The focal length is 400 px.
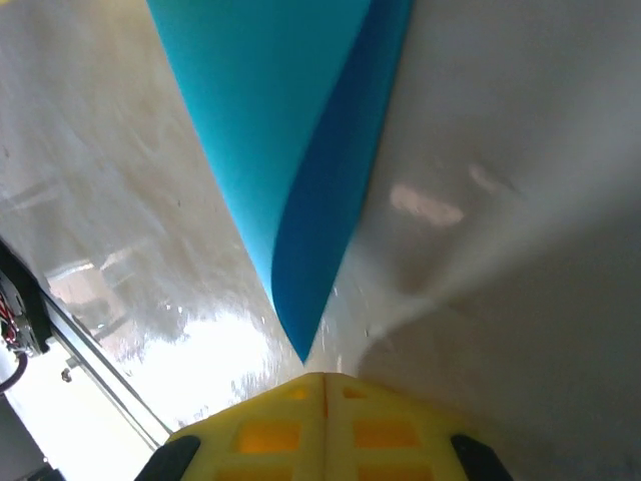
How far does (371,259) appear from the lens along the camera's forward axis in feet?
0.245

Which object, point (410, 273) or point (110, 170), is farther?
point (110, 170)

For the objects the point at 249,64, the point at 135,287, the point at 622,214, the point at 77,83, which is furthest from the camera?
the point at 135,287

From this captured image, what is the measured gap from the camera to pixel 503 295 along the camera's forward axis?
2.40 inches

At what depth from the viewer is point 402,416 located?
7.1cm

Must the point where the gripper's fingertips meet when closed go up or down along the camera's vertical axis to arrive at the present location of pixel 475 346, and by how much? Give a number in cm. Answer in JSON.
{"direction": "up", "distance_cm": 1.8}

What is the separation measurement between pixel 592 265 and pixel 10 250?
0.330 m

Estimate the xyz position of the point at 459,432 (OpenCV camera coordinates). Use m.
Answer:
(0.024, 0.032, 0.067)

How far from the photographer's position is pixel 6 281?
0.264 meters

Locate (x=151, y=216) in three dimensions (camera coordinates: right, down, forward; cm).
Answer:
(-5.3, -0.9, 12.3)

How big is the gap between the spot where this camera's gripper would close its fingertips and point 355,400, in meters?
0.019

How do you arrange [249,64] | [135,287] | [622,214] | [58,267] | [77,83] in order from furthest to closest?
[58,267]
[135,287]
[77,83]
[249,64]
[622,214]

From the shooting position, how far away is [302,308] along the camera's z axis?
0.083 m

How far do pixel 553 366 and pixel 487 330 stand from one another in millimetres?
11

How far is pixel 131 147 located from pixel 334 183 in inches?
3.02

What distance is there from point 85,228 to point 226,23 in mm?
130

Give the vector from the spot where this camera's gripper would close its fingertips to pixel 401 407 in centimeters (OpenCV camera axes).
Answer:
(1.4, -0.5, -2.0)

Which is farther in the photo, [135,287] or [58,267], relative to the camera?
[58,267]

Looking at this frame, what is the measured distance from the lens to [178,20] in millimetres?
74

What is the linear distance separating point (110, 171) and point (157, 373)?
9.2cm

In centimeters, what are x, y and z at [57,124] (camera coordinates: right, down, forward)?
(-9.6, -4.4, 14.3)

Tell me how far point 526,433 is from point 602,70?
0.189 feet

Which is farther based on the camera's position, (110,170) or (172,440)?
(110,170)

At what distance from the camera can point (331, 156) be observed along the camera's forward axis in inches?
2.57

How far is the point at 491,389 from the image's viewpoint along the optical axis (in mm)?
69

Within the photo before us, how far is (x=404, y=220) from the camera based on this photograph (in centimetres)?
6.7

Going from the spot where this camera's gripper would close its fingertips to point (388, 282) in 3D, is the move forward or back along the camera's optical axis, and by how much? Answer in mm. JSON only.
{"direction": "back", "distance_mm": 19}
